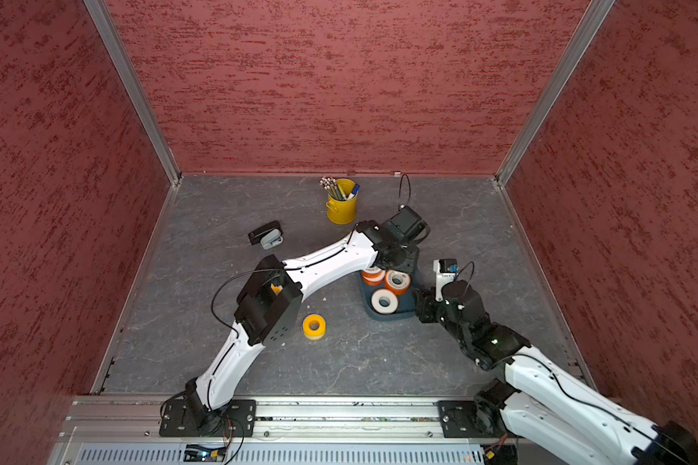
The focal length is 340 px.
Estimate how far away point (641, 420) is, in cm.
45.0
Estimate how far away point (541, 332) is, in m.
0.890
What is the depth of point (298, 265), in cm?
56.4
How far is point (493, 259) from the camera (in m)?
1.022
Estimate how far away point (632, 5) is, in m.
0.755
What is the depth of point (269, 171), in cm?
126.2
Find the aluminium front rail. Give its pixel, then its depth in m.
(397, 416), 0.768 m
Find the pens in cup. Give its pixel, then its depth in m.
(329, 183), 0.979 m
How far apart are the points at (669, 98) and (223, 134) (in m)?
1.106
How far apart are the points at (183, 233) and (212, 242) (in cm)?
10.5
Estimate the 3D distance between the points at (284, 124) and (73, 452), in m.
0.957
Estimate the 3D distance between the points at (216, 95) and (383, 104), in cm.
50.0
